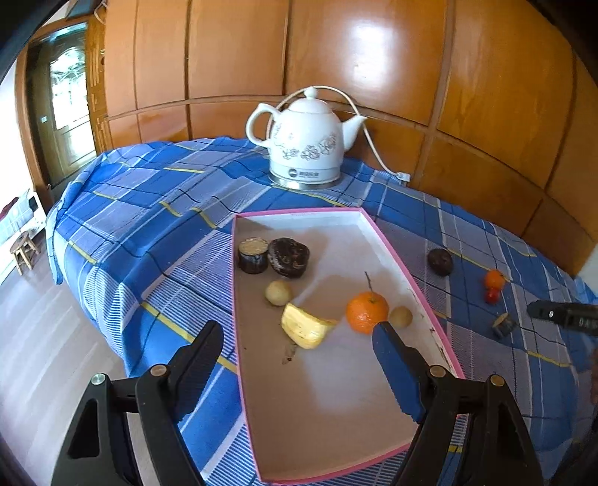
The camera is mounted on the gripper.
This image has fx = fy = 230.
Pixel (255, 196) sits 398mm from the camera.
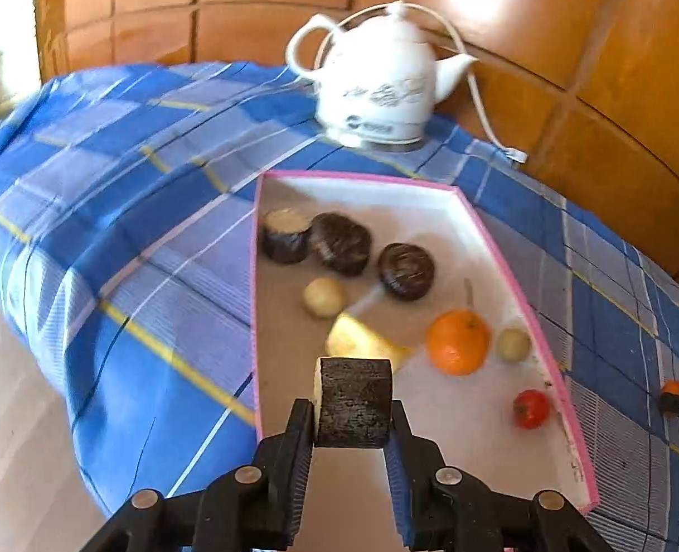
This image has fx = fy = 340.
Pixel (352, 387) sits 104mm from the camera.
